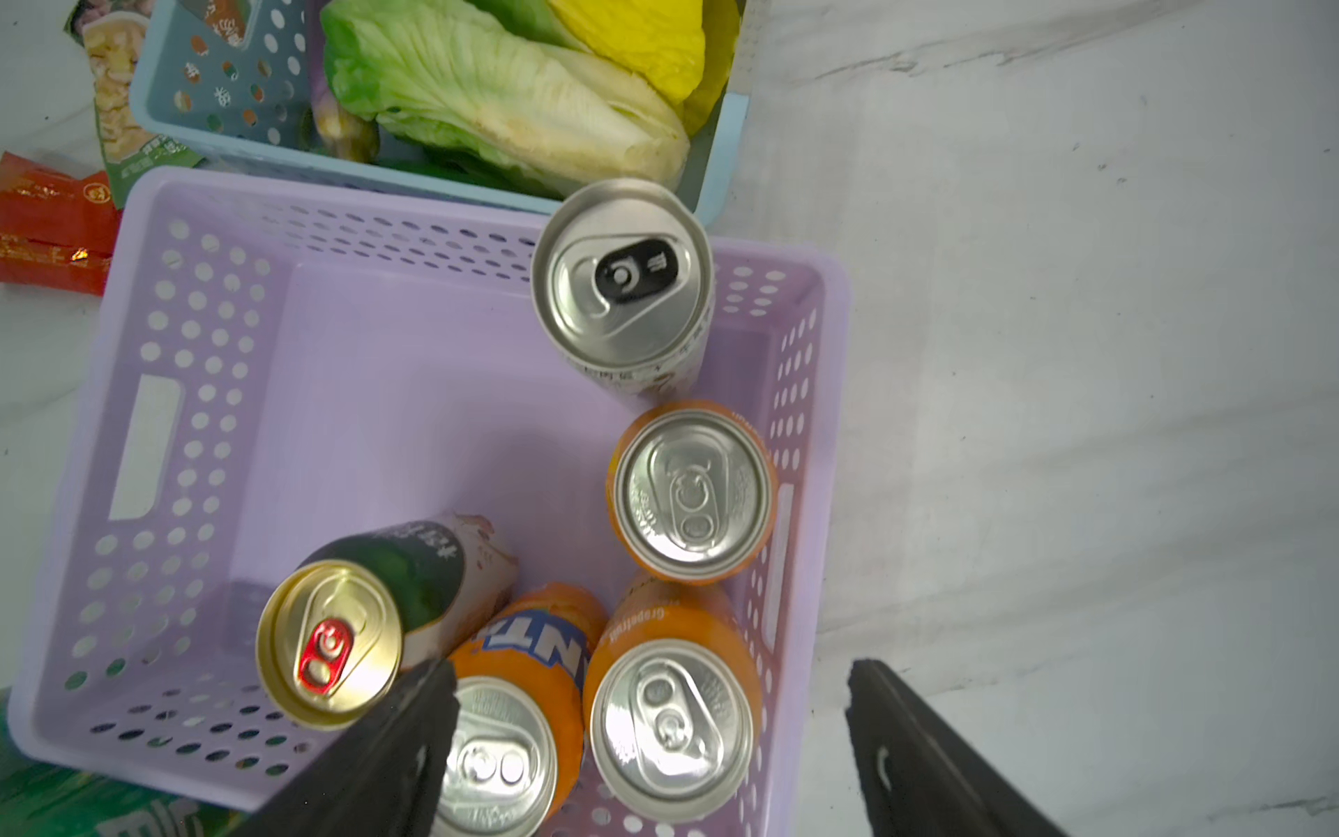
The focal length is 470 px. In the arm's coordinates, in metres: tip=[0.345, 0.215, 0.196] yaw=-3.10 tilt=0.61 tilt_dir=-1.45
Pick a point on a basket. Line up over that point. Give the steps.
Basket: at (182, 325)
Going straight down, the gripper lands at: (668, 599)
Error right in the image ≈ -0.256 m
Error up in the image ≈ 0.115 m
Image right, in the arm's axes = (cos(yaw), sin(yaw)) = (cos(-3.10), sin(-3.10)) = (-0.999, -0.042)
Image up, in the arm's axes = (-sin(yaw), cos(yaw)) = (0.042, -0.999)
Move = error right · image right + error up · image up = -0.256 · (-0.999, -0.042) + 0.115 · (0.042, -0.999) = (0.261, -0.104) m
Target = tip + move = (0.345, 0.215) + (0.261, -0.104) = (0.606, 0.111) m
Length of the move = √(0.261² + (-0.104)²) = 0.281 m
Already lined up (within 0.02 m)? 0.281 ≥ 0.02, so no
